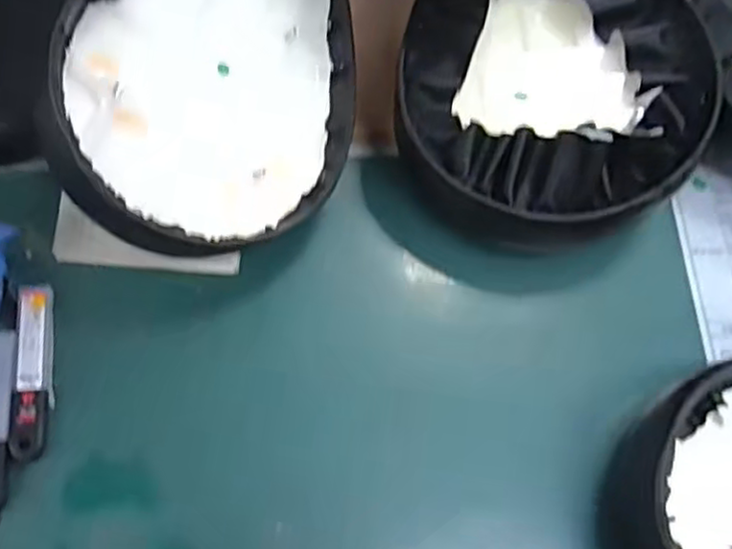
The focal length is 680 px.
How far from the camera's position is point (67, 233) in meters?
0.511

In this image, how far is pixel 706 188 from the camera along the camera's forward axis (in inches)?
23.78

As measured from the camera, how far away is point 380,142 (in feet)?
1.896

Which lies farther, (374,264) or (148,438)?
(374,264)

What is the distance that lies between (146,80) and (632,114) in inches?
13.93

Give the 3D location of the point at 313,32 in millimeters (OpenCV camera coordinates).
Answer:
(-45, -193, 548)

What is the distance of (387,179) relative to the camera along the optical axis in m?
0.561

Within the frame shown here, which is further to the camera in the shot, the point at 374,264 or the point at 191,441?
the point at 374,264

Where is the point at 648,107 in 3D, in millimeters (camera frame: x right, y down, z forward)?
(196, -120, 539)

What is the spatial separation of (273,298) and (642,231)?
0.295m

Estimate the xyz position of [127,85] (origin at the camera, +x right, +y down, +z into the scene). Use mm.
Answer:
(-169, -133, 459)

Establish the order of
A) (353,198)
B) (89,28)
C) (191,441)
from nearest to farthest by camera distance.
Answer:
(89,28) < (191,441) < (353,198)

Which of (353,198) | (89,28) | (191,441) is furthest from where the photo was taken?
(353,198)

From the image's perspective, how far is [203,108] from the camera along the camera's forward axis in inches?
19.37

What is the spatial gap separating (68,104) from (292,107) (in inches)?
6.64

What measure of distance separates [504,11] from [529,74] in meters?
0.058

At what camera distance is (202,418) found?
0.496 m

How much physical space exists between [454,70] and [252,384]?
0.938 ft

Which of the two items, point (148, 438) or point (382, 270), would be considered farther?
point (382, 270)

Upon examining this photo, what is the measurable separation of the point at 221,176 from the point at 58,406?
20.8 cm

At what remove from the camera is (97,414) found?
47.2 cm

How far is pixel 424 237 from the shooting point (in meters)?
0.565

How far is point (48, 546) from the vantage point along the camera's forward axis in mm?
431
